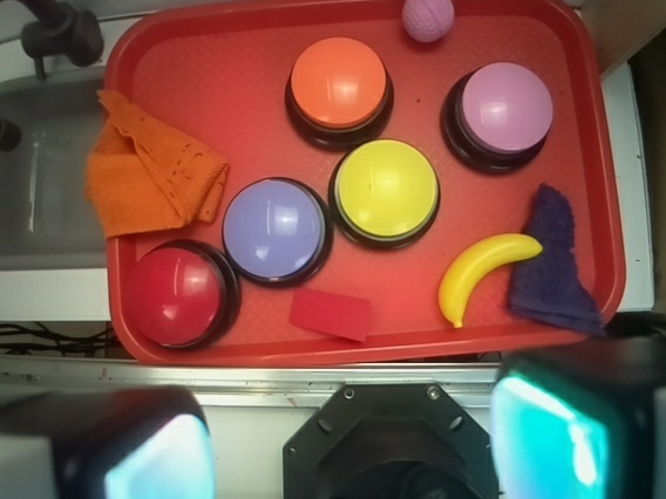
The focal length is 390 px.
- how far away is the yellow button from the camera in this shot
- 28.0 cm.
- Before I do anything, I need to know how wide the yellow button is.
- 7.8 cm.
- Tell me the distance between the red tray at (233, 84) and the yellow button at (387, 188).
- 16.7 cm.
